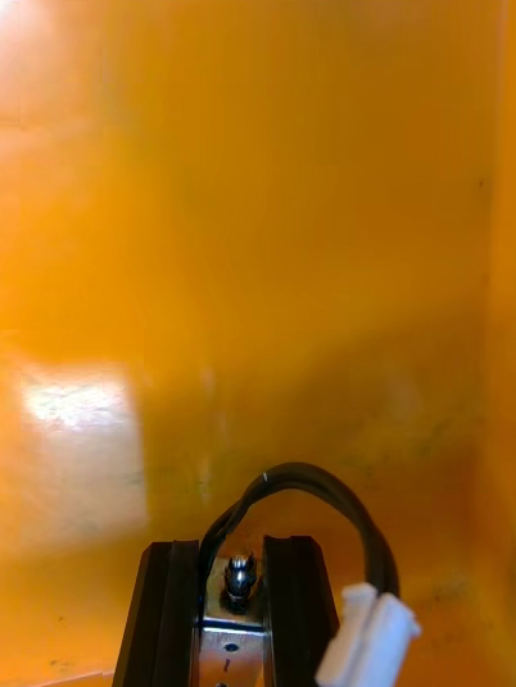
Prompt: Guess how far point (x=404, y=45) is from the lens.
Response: Estimated at 63 millimetres.

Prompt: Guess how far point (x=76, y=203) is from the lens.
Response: Estimated at 68 millimetres.

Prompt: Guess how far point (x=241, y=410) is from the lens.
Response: Estimated at 93 millimetres.

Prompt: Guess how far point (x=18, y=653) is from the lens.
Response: Estimated at 126 millimetres.

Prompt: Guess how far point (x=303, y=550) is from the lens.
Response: Estimated at 97 millimetres.

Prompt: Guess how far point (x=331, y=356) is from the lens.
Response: Estimated at 89 millimetres.

